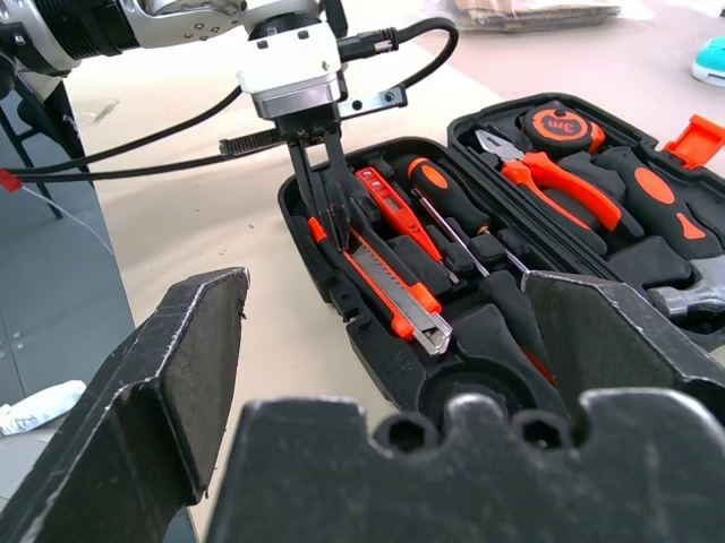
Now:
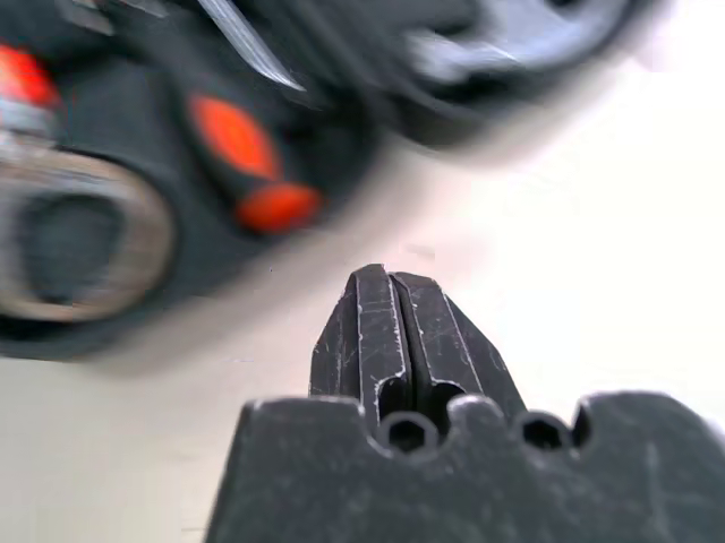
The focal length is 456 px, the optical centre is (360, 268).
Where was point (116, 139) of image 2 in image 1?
[488, 347]
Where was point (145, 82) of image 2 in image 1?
[496, 313]
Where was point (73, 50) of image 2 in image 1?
[446, 292]
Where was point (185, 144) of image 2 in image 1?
[529, 352]
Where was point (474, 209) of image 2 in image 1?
hidden
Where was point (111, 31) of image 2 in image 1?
[465, 282]
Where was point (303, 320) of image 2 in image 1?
hidden
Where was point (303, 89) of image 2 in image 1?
hidden
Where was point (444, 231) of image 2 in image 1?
hidden
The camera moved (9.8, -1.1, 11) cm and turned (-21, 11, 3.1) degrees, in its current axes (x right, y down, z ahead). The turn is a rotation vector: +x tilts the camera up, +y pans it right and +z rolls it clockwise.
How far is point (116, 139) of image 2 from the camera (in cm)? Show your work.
Match in image 1: (488, 347)
Lens distortion: small
Corrected for the turn = (488, 347) rotated by (21, -11, -3.1) degrees = (396, 173)
Disparity in x = 396 - 116 = 280 px
Pixels from centre = 396 - 360 = 36 px
Depth = (focal length * move right - pixels from centre * move ahead) / disparity = (456 * 9.8 - 36 * 11) / 280 = (4468.8 - 396) / 280 = 4072.8 / 280 = 14.5 cm
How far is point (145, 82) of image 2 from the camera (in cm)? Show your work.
Match in image 1: (496, 313)
Lens distortion: small
Corrected for the turn = (496, 313) rotated by (21, -11, -3.1) degrees = (404, 139)
Disparity in x = 404 - 145 = 259 px
Pixels from centre = 404 - 360 = 44 px
Depth = (focal length * move right - pixels from centre * move ahead) / disparity = (456 * 9.8 - 44 * 11) / 259 = (4468.8 - 484) / 259 = 3984.8 / 259 = 15.4 cm
